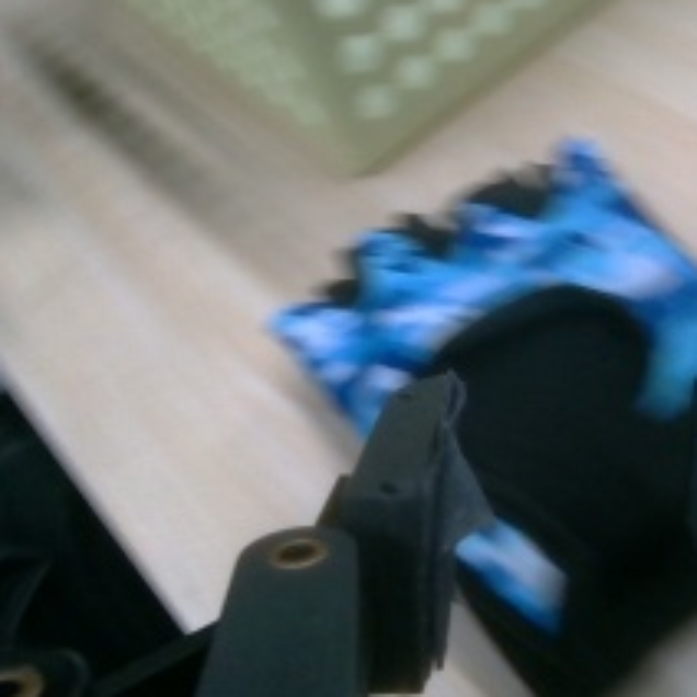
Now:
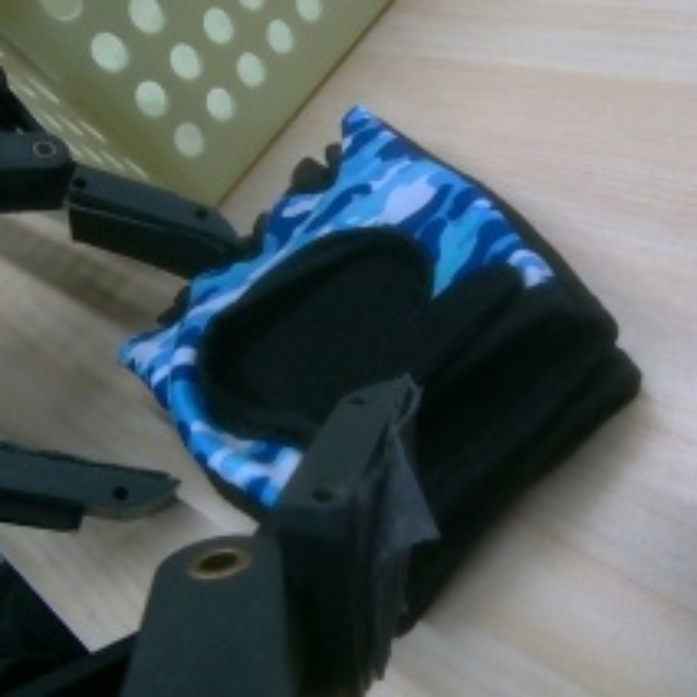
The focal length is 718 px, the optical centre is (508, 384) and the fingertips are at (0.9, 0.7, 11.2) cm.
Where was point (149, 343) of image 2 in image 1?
[313, 323]
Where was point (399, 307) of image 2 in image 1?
[615, 388]
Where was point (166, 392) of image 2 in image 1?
[349, 396]
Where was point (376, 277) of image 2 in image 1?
[590, 343]
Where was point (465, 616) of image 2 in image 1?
out of view
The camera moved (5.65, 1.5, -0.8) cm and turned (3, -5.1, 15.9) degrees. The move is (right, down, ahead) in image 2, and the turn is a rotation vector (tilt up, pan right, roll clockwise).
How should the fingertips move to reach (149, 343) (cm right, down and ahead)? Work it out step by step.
Match in image 1: (313, 323)
Lens distortion: small
Corrected for the turn = (313, 323) rotated by (-3, 5.1, -15.9) degrees = (376, 407)
Disparity in x = 376 - 149 = 227 px
Pixels from centre = 376 - 508 = -132 px
Depth = (focal length · move right - pixels from centre · move ahead) / disparity = (718 · 5.65 - (-132) · (-0.8)) / 227 = (4056.7 - 105.6) / 227 = 3951.1 / 227 = 17.4 cm
Right of the camera = (x - centre x) · depth / focal length = (149 - 508) · 17.4 / 718 = -8.7 cm
Down from the camera = (y - centre y) · depth / focal length = (343 - 384) · 17.4 / 718 = -1.0 cm
Offset = (right, down, depth) - fingertips = (-8.7, -1.0, 17.4) - (0.9, 0.7, 11.2) = (-9.6, -1.7, 6.2) cm
Is that point where the fingertips would close? no
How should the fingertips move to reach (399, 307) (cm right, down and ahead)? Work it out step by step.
Match in image 1: (615, 388)
Lens distortion: small
Corrected for the turn = (615, 388) rotated by (-3, 5.1, -15.9) degrees = (683, 387)
Disparity in x = 683 - 399 = 284 px
Pixels from centre = 683 - 508 = 175 px
Depth = (focal length · move right - pixels from centre · move ahead) / disparity = (718 · 5.65 - 175 · (-0.8)) / 284 = (4056.7 - (-140)) / 284 = 4196.7 / 284 = 14.8 cm
Right of the camera = (x - centre x) · depth / focal length = (399 - 508) · 14.8 / 718 = -2.2 cm
Down from the camera = (y - centre y) · depth / focal length = (307 - 384) · 14.8 / 718 = -1.6 cm
Offset = (right, down, depth) - fingertips = (-2.2, -1.6, 14.8) - (0.9, 0.7, 11.2) = (-3.1, -2.3, 3.6) cm
Is that point where the fingertips would close? no
